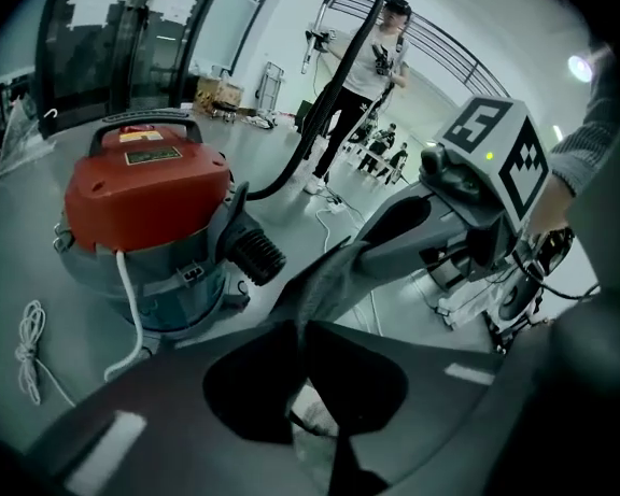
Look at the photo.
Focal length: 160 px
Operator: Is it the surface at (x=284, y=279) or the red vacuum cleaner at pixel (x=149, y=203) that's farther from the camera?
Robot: surface at (x=284, y=279)
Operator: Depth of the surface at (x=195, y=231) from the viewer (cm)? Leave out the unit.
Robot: 15.3
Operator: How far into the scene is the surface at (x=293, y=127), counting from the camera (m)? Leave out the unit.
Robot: 3.315
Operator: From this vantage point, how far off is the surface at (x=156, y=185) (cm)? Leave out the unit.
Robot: 9.6
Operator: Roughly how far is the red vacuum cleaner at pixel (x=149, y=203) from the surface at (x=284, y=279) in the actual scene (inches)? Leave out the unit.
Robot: 22.3
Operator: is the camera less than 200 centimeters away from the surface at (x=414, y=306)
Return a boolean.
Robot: True
